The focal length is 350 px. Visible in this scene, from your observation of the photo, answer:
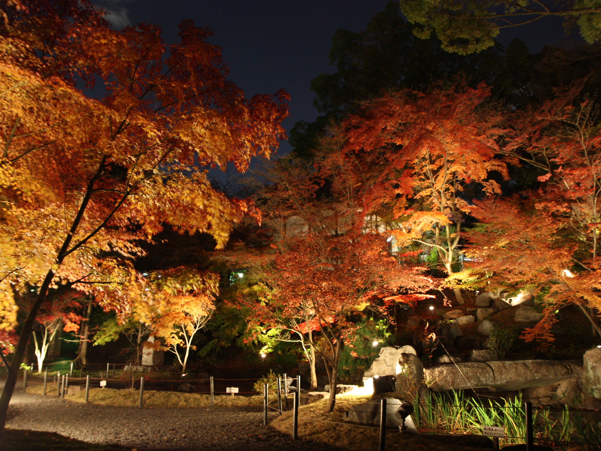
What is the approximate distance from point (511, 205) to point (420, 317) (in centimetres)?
702

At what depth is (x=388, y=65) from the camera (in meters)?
19.4

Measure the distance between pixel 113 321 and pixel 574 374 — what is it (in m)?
17.7

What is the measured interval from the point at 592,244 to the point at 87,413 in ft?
49.9

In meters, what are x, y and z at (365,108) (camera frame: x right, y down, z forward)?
(3.27, -5.86, 17.57)

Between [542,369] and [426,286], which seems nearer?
[542,369]

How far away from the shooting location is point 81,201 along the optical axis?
639cm

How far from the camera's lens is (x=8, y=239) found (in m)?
4.49

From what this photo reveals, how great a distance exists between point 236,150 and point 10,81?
338 centimetres

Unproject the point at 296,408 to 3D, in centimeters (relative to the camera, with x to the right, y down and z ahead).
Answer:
(-8, 347, 670)

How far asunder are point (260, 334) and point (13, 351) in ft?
31.9

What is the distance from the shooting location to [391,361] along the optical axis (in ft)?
38.1

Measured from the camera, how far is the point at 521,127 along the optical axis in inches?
509

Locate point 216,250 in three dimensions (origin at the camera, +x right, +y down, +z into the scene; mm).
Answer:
(-4005, 1211, 16816)

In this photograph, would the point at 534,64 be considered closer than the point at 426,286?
No

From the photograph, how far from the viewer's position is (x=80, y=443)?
6.13 m

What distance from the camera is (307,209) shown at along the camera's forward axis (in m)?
15.9

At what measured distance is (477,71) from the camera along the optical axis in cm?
1867

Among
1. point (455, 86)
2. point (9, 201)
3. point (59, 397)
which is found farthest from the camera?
point (455, 86)

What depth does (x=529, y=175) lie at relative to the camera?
1581 cm

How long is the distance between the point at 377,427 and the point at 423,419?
905mm

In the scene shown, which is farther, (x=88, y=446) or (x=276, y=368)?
(x=276, y=368)

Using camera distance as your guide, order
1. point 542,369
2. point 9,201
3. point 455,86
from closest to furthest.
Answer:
point 9,201 < point 542,369 < point 455,86
